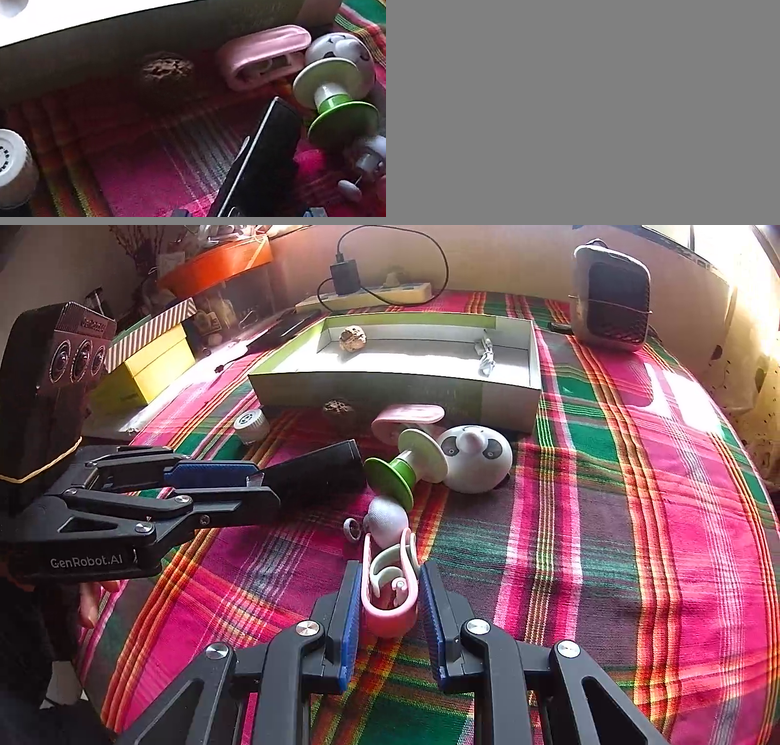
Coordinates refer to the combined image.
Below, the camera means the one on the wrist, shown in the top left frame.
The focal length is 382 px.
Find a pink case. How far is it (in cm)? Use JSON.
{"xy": [262, 55], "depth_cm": 17.9}
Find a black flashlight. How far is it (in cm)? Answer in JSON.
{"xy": [257, 179], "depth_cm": 13.3}
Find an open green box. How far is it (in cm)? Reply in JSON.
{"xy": [123, 40], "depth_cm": 16.7}
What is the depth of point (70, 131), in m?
0.16
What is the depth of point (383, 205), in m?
0.16
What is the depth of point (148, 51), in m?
0.18
